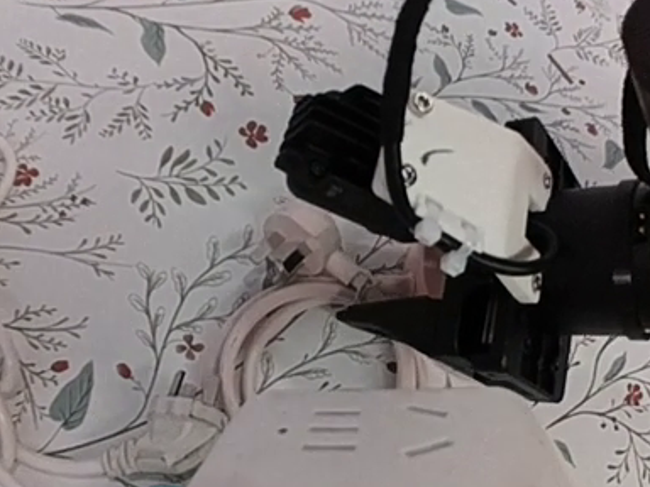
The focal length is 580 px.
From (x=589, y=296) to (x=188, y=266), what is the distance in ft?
0.61

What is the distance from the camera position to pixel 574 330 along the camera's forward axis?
0.637 feet

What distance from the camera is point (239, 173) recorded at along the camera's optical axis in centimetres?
30.7

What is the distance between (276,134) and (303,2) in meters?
0.11

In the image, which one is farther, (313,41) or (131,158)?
(313,41)

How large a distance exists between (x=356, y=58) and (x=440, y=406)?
1.004 feet

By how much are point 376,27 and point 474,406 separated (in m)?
0.34

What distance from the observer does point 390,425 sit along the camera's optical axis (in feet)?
0.28

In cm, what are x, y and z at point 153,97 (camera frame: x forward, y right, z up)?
(31.3, -9.8, 8.3)

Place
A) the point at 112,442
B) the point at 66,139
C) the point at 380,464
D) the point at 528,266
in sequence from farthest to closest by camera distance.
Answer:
the point at 66,139 → the point at 112,442 → the point at 528,266 → the point at 380,464

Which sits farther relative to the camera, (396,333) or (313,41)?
(313,41)

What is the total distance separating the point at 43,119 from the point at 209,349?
15.9cm

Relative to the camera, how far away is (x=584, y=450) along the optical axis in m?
0.29

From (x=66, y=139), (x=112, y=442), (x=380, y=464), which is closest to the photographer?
(x=380, y=464)

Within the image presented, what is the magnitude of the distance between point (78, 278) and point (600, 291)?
228 mm

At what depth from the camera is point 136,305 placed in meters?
0.27

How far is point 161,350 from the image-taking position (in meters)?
0.26

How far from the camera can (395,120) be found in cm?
15.8

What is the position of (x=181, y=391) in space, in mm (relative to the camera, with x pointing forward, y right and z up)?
(255, -67, -67)

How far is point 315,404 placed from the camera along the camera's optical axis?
9.7cm

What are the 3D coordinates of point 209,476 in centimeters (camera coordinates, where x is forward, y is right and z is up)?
(7.3, -1.6, -3.1)

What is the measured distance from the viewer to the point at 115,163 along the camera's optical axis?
0.957 feet
